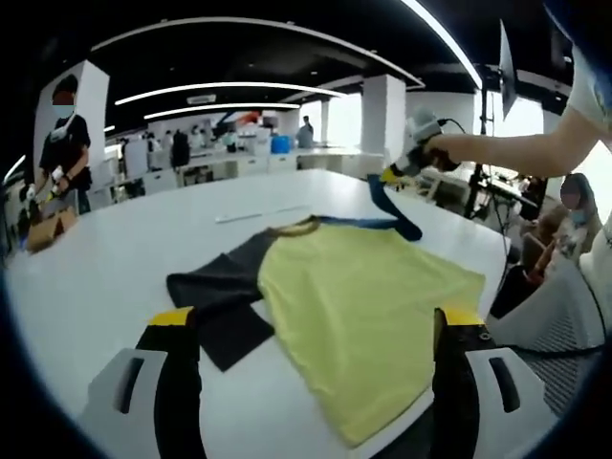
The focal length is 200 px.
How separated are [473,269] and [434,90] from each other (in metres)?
4.799

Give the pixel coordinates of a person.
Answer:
[59, 144]

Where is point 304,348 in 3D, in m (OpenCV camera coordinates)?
(-0.012, 0.143, 0.206)

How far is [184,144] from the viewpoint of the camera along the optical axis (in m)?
1.814

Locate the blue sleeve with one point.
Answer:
[394, 212]

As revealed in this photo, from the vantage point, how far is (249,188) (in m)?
0.848

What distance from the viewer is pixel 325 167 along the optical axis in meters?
3.058

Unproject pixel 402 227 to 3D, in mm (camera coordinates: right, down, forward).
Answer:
(214, 2, 465)

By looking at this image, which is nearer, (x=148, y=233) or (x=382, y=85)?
(x=148, y=233)

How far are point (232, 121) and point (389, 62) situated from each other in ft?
14.926

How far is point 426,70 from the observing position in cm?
274.7

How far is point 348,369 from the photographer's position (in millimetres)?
179

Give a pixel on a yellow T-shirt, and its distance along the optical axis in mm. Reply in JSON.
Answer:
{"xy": [353, 297], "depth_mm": 284}

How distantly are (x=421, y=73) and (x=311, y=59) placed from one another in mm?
2339

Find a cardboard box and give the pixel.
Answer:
[42,229]

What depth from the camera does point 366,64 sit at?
3.030 m

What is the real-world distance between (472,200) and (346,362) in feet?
3.295

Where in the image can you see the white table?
(105, 258)

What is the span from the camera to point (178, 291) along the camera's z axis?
26.2 centimetres

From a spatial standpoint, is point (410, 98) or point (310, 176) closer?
point (310, 176)

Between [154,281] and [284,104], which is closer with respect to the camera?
[154,281]

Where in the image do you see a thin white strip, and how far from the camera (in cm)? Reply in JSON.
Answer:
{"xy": [253, 212], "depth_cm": 58.4}

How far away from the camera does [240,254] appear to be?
1.248ft
